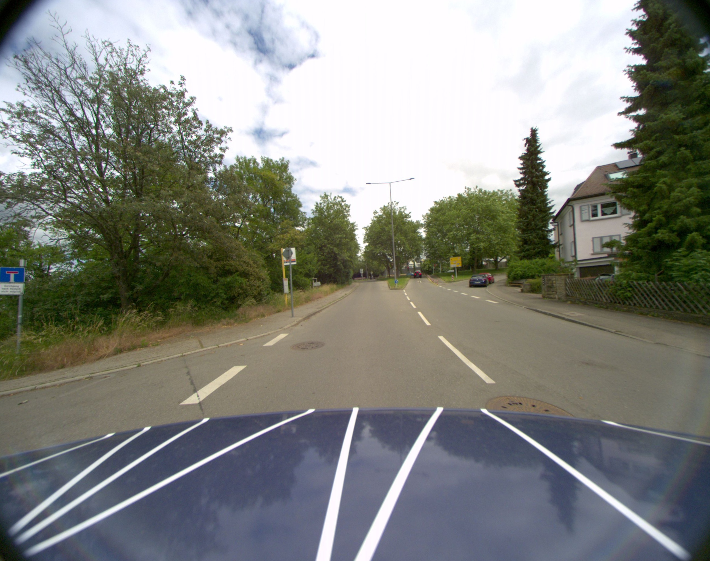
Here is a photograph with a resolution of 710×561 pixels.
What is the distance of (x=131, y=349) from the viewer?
6777 mm

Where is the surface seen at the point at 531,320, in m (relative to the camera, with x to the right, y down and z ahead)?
(6.32, 1.32, 8.98)

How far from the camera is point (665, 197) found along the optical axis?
8.08 metres

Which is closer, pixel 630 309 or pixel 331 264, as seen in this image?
pixel 630 309

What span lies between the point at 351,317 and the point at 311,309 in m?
4.15

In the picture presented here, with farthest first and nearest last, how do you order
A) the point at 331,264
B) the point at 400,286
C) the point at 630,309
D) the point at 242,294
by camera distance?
1. the point at 331,264
2. the point at 400,286
3. the point at 242,294
4. the point at 630,309

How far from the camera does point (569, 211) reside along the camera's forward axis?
23.6 m

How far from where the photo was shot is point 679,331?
6224 millimetres

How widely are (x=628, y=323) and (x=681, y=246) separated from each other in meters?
3.18

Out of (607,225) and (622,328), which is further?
(607,225)

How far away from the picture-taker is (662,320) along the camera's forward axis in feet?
23.6

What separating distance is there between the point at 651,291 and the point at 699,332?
1924mm

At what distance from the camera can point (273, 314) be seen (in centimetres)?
1214

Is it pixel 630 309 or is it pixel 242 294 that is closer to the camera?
pixel 630 309

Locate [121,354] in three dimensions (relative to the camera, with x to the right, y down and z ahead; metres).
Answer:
(-6.21, 1.88, 6.60)

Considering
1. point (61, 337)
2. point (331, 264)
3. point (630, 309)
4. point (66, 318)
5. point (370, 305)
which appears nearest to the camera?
point (61, 337)

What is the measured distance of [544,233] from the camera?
26050 mm

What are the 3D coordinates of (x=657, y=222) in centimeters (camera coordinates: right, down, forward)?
(973, -197, 805)

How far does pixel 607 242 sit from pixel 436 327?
19974 millimetres

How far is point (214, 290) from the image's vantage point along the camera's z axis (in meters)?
10.1

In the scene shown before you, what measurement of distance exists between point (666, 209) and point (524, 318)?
208 inches

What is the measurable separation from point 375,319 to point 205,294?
7.32m

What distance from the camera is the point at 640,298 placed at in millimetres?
8025
